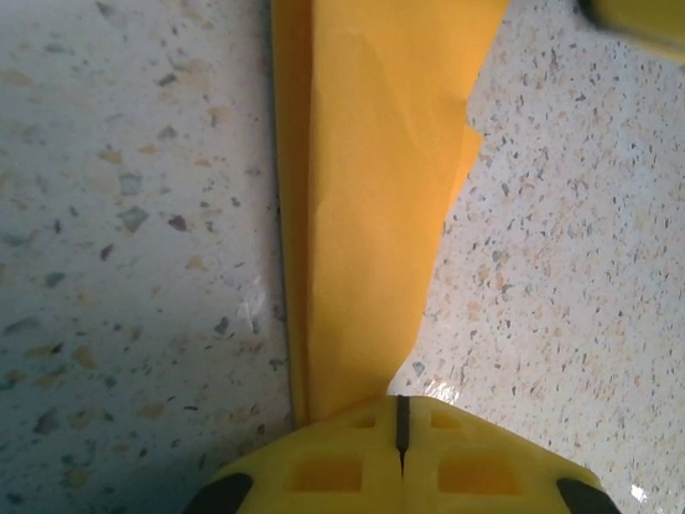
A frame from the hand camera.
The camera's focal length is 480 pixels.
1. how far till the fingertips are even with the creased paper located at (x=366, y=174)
1.1 cm
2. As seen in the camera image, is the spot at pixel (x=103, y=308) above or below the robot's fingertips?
above
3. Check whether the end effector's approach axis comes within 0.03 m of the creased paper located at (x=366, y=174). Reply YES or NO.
NO
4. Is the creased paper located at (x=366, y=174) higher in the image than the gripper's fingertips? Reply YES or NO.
YES
